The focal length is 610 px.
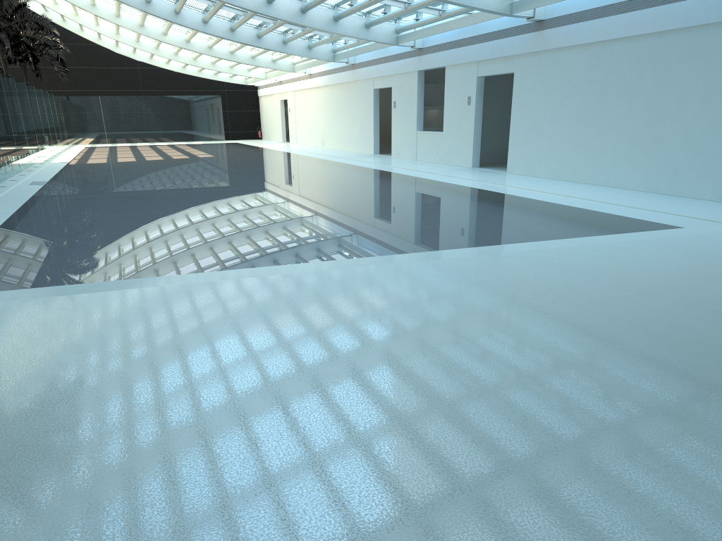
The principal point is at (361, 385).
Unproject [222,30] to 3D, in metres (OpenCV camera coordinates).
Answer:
(-4.92, -12.58, 21.81)

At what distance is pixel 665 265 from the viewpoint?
19.5ft

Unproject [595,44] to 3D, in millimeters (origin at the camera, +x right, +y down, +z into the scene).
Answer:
(4577, -6645, 12001)

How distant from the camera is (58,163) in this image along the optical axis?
2173 centimetres

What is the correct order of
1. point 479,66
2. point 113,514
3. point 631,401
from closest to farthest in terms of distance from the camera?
point 113,514
point 631,401
point 479,66

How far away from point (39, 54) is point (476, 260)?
3596cm

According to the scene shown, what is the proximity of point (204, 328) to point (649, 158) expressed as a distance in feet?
33.0

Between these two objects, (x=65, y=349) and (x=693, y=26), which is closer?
(x=65, y=349)

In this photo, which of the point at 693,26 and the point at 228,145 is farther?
the point at 228,145

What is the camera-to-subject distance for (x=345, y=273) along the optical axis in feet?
19.1

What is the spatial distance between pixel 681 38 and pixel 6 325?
36.4ft

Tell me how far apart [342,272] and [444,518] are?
3.97 m

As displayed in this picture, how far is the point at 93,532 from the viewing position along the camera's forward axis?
2233 mm

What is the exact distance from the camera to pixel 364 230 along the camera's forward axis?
8.25 m

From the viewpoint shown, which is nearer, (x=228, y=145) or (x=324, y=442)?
(x=324, y=442)

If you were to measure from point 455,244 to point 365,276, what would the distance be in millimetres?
2035

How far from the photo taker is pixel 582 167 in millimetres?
12868

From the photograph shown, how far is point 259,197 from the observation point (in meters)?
11.8

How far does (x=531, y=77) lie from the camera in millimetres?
13950

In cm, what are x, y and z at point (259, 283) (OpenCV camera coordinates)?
(-92, -91, 554)

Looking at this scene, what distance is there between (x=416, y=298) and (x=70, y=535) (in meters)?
3.41

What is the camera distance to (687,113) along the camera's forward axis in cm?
1031

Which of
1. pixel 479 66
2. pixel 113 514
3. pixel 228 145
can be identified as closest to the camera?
pixel 113 514
